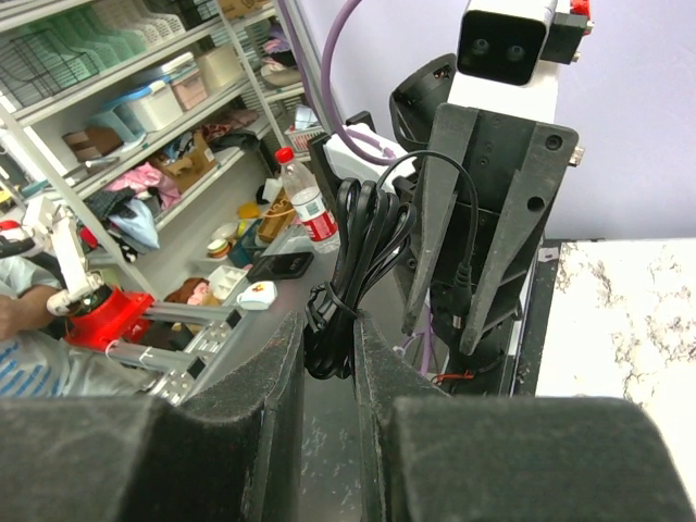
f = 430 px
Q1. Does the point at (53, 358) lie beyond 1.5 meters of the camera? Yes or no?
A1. no

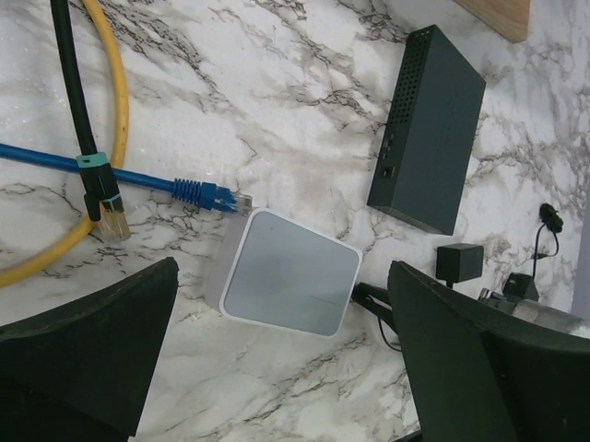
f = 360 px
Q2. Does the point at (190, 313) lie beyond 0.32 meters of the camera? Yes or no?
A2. no

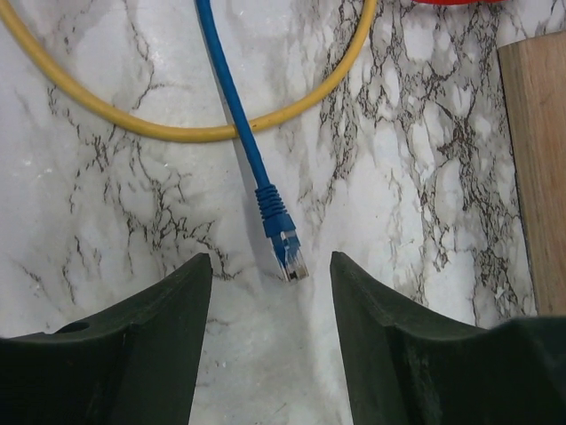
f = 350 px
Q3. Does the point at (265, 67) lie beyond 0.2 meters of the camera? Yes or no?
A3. no

